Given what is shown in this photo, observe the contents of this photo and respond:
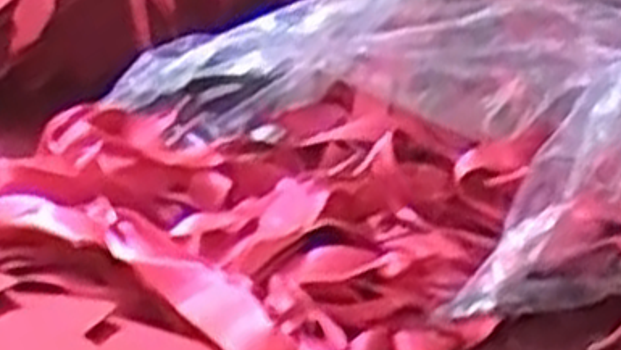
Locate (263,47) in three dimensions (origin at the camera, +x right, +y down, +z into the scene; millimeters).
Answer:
(-29, -78, 759)

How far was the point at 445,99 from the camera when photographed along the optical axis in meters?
0.752

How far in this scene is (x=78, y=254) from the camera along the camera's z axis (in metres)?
0.535

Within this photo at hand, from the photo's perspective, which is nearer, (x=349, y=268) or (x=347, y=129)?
(x=349, y=268)

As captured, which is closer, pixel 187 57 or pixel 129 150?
pixel 129 150

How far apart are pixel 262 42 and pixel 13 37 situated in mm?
161

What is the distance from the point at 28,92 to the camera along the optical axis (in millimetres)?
823

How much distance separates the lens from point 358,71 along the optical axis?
75.2 cm

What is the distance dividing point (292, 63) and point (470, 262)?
203mm

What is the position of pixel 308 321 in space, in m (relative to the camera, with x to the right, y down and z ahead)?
(-0.001, 0.058, 0.490)

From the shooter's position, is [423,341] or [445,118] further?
[445,118]

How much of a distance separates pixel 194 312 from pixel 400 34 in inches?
11.99

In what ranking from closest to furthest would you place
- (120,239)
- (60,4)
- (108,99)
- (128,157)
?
1. (120,239)
2. (128,157)
3. (108,99)
4. (60,4)

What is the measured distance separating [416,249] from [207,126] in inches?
7.10

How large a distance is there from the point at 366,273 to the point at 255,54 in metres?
0.210

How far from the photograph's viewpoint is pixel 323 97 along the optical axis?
755 millimetres

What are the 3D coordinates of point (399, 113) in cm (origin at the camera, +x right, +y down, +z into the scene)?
(5.3, -3.7, 74.6)

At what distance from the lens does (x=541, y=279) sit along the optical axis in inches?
25.58

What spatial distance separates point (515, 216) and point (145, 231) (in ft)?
0.579

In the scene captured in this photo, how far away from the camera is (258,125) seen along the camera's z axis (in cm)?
75.2

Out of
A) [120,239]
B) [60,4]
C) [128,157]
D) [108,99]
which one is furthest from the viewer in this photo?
[60,4]

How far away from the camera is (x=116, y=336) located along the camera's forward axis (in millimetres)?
495

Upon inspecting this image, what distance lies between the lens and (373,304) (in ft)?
1.834
